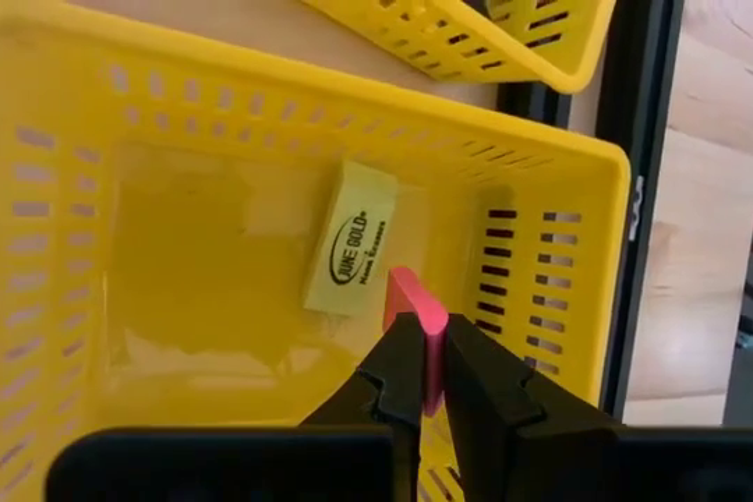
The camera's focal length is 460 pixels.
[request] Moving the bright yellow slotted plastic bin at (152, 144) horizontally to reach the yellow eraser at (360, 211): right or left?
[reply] right
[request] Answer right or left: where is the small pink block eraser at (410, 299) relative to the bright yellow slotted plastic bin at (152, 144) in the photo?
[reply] right
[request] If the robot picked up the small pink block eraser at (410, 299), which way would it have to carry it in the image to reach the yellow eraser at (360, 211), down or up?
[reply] up
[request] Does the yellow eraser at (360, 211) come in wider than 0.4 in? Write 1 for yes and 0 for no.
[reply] 1
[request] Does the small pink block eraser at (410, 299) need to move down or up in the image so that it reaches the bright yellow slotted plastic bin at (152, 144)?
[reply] up
